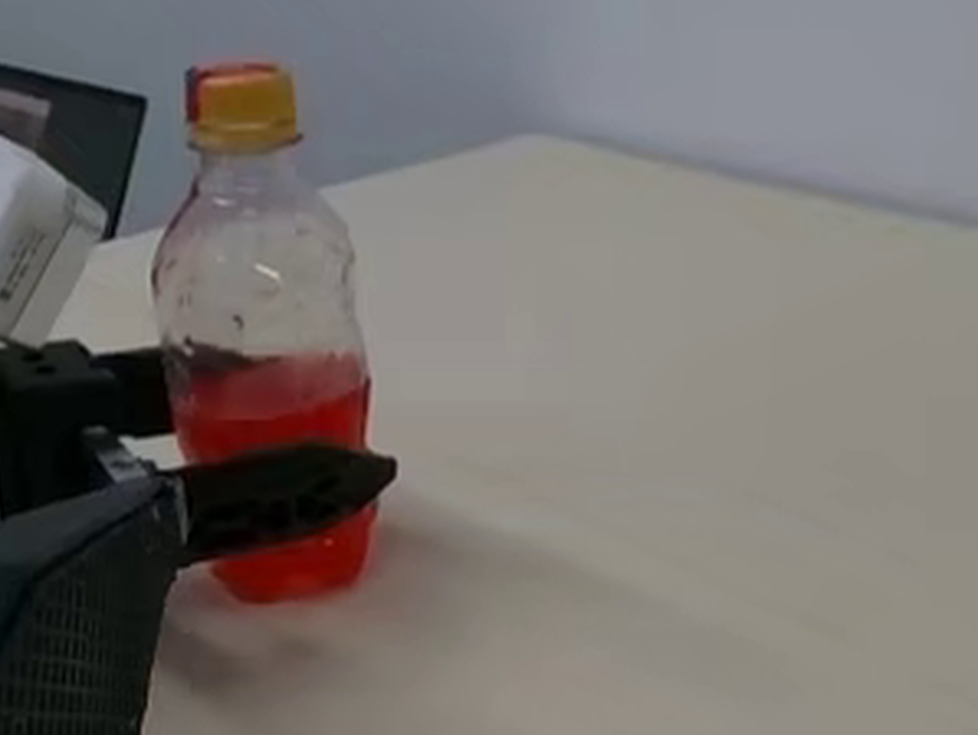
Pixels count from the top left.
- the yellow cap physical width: 2.8 cm
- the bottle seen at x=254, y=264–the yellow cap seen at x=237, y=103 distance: 4.3 cm
